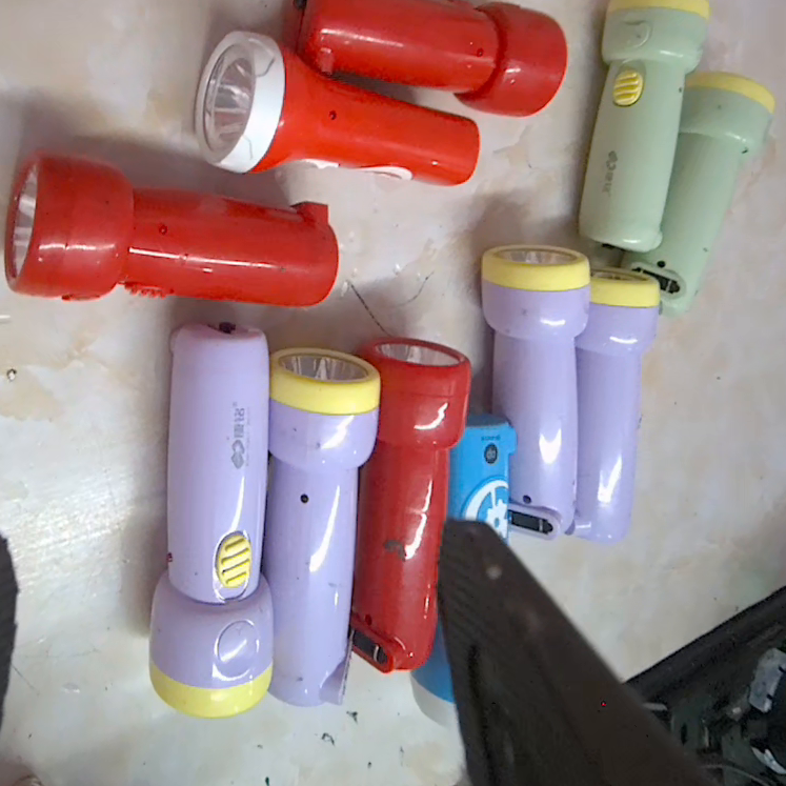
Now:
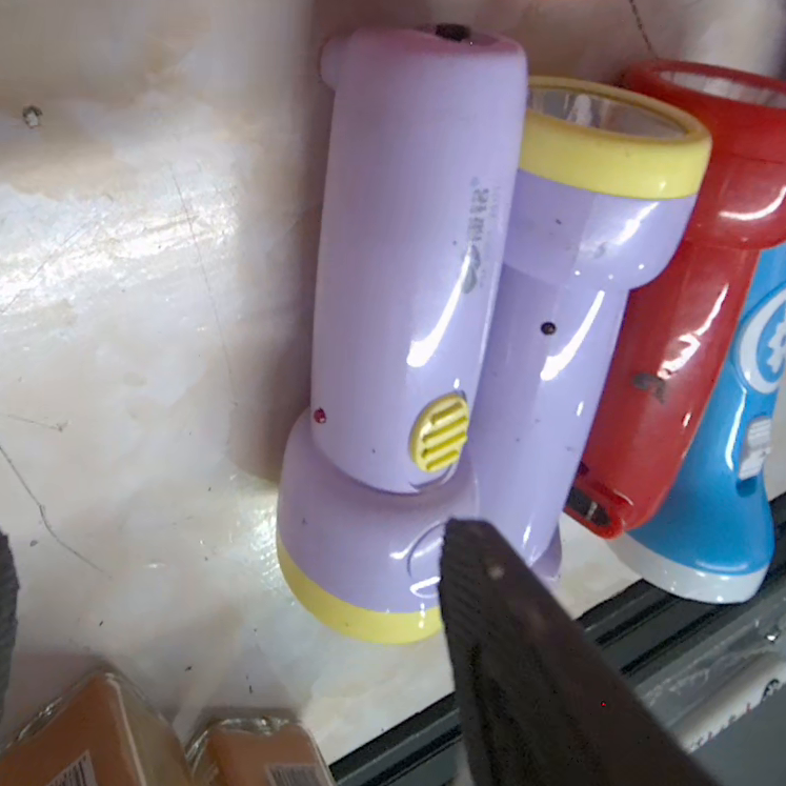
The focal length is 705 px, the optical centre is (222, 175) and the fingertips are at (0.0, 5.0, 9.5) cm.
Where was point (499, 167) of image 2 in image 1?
[252, 397]
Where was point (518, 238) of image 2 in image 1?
[276, 440]
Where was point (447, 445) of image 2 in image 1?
[238, 567]
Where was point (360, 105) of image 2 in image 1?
[180, 366]
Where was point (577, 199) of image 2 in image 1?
[300, 415]
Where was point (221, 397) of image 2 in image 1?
[115, 556]
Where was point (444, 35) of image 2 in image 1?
[222, 329]
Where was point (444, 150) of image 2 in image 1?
[217, 389]
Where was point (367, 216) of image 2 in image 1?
[185, 426]
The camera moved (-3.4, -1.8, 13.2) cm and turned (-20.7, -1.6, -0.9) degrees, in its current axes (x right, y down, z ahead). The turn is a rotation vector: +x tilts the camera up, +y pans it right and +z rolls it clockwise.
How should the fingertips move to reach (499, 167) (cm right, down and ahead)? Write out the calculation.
In image 1: (252, 397)
Lens distortion: small
With the camera's turn undone = (252, 397) rotated by (20.7, 1.6, 0.9) degrees = (269, 136)
Disparity in x = 269 - 499 = -230 px
Pixels from centre = 269 - 222 = 47 px
Depth = (focal length * move right - pixels from centre * move ahead) / disparity = (705 * (-3.4) - 47 * 13.2) / (-230) = (-2397 - 620.4) / (-230) = -3017.4 / (-230) = 13.1 cm
Right of the camera = (x - centre x) * depth / focal length = (499 - 222) * 13.1 / 705 = 5.1 cm
Down from the camera = (y - centre y) * depth / focal length = (167 - 175) * 13.1 / 705 = -0.1 cm
Offset = (right, down, depth) - fingertips = (5.1, -0.1, 13.1) - (0.0, 5.0, 9.5) = (5.1, -5.1, 3.6) cm
Would the fingertips close on that exact spot? no
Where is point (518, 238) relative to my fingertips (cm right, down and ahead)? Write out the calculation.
In image 1: (276, 440)
Lens distortion: small
With the camera's turn undone = (276, 440) rotated by (20.7, 1.6, 0.9) degrees = (290, 175)
Disparity in x = 290 - 518 = -228 px
Pixels from centre = 290 - 222 = 68 px
Depth = (focal length * move right - pixels from centre * move ahead) / disparity = (705 * (-3.4) - 68 * 13.2) / (-228) = (-2397 - 897.6) / (-228) = -3294.6 / (-228) = 14.4 cm
Right of the camera = (x - centre x) * depth / focal length = (518 - 222) * 14.4 / 705 = 6.0 cm
Down from the camera = (y - centre y) * depth / focal length = (238 - 175) * 14.4 / 705 = 1.3 cm
Offset = (right, down, depth) - fingertips = (6.0, 1.3, 14.4) - (0.0, 5.0, 9.5) = (6.0, -3.7, 4.9) cm
Would the fingertips close on that exact spot? no
